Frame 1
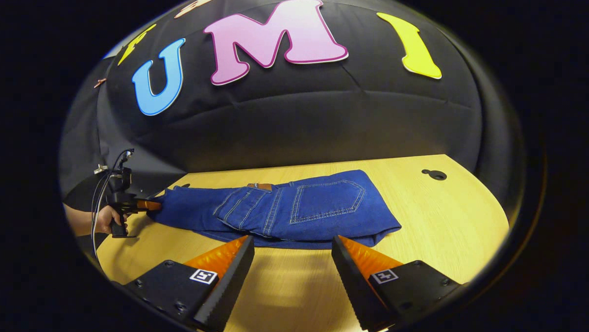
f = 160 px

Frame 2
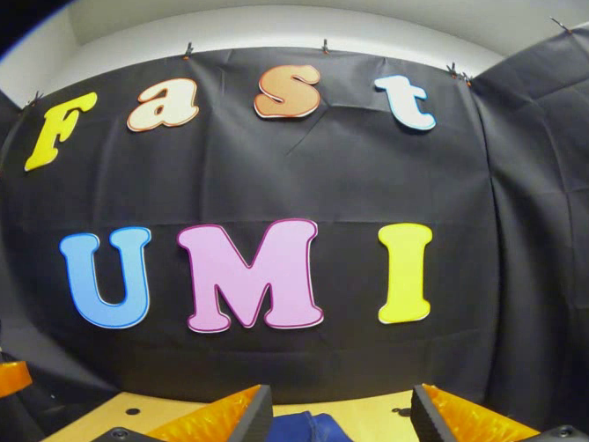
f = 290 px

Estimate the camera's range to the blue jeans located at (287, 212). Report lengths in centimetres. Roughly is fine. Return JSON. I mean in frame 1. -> {"result_cm": 27}
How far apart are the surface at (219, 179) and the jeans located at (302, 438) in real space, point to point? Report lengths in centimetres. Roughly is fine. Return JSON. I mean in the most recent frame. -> {"result_cm": 79}
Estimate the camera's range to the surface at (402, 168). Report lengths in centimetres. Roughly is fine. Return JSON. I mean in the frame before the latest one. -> {"result_cm": 36}
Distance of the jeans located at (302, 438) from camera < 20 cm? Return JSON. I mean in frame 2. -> {"result": false}
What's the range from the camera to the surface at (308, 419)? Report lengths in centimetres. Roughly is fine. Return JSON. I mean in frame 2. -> {"result_cm": 55}
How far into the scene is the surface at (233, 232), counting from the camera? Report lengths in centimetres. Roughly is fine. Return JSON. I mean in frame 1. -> {"result_cm": 26}
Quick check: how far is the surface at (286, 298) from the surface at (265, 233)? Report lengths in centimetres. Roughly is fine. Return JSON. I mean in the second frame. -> {"result_cm": 20}
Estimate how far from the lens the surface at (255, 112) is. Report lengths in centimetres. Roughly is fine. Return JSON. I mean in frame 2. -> {"result_cm": 85}
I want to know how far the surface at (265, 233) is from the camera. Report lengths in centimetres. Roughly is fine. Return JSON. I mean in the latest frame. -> {"result_cm": 73}
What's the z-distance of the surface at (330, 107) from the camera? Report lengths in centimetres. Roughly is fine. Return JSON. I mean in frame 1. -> {"result_cm": 37}
